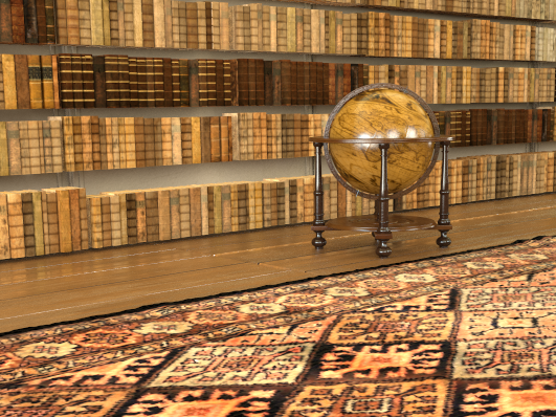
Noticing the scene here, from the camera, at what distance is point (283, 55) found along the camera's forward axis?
10.8 metres

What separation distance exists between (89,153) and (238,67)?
6.48 ft

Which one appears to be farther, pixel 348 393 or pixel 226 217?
pixel 226 217

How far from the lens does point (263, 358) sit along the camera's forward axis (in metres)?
4.55

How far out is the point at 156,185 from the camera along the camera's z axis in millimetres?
9812

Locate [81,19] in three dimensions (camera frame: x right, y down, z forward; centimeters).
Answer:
(-177, -170, 851)

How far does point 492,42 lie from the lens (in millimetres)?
12494

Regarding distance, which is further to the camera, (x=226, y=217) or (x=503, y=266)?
(x=226, y=217)

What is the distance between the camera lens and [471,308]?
5.63 metres

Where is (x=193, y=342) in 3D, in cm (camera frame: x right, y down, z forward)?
(-45, 71, 492)

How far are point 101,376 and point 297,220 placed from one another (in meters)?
5.70

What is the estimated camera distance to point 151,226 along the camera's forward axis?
28.3 ft

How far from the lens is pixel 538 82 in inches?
521

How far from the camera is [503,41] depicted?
1263 cm

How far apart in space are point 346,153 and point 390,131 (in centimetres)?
42

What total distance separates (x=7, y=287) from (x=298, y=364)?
302 centimetres

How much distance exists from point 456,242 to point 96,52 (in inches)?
155

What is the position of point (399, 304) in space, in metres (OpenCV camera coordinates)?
(0.76, 0.60, 5.78)

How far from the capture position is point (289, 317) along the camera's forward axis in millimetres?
5435

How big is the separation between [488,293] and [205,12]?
4.67 m

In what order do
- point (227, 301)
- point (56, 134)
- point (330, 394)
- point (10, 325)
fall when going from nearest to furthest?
point (330, 394)
point (10, 325)
point (227, 301)
point (56, 134)

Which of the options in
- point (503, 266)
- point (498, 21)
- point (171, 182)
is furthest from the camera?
point (498, 21)

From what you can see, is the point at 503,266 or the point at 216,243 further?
the point at 216,243
